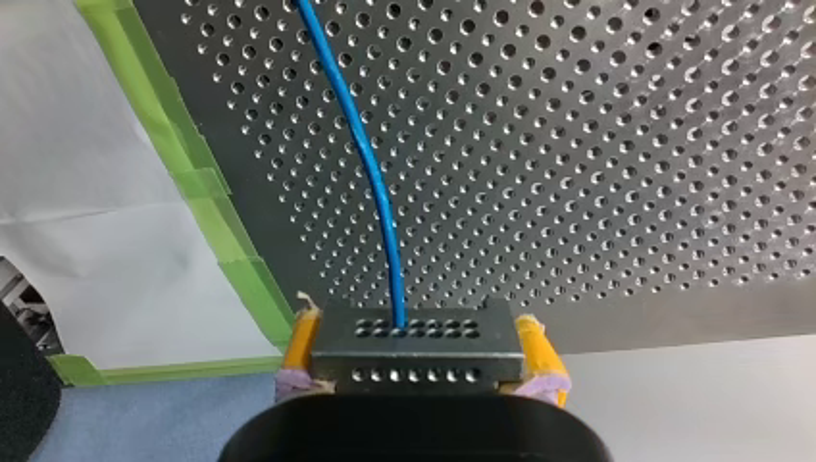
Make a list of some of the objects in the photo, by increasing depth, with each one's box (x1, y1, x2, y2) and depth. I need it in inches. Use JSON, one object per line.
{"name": "green tape", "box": [77, 0, 294, 346], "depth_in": 16.0}
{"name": "white paper sheet", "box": [0, 0, 279, 370], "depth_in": 19.8}
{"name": "green tape", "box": [102, 356, 283, 385], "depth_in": 25.7}
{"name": "green tape", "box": [48, 354, 108, 387], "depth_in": 26.3}

